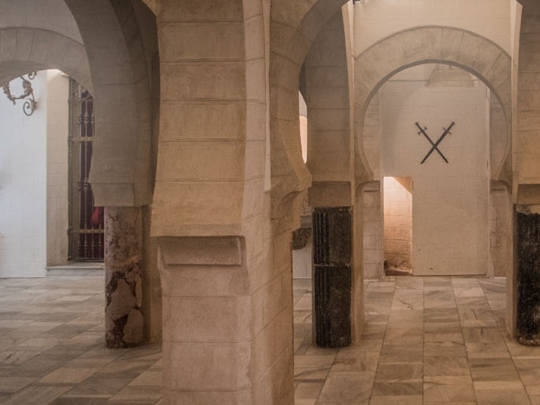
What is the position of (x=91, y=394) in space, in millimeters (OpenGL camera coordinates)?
(-1707, -1928, -7556)

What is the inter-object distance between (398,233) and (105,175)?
37.9ft

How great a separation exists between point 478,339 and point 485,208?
5858mm

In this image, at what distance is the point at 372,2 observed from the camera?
9236 mm

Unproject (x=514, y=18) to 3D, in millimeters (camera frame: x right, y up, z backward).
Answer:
(2970, 2251, -7779)

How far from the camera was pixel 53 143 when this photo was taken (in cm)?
1761

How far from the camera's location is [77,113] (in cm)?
1791

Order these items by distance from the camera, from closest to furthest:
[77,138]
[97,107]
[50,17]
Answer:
1. [97,107]
2. [50,17]
3. [77,138]

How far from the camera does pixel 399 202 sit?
18.6 meters

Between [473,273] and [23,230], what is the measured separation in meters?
9.59

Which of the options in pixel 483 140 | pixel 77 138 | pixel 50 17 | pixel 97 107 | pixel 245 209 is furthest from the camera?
pixel 77 138

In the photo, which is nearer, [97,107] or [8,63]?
[97,107]

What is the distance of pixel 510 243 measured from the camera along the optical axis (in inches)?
364

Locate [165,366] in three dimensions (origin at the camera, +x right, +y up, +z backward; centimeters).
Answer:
(-56, -95, -423)

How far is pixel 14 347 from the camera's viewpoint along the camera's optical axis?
9.72m

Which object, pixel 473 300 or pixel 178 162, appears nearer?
pixel 178 162

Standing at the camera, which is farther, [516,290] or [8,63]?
[8,63]

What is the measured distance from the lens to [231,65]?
4012mm

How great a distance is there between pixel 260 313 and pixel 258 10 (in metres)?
1.84

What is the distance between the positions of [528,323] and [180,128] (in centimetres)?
604

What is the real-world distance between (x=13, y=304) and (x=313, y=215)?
20.2ft

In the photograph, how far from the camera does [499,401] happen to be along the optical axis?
6.32m

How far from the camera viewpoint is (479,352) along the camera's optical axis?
8103 mm
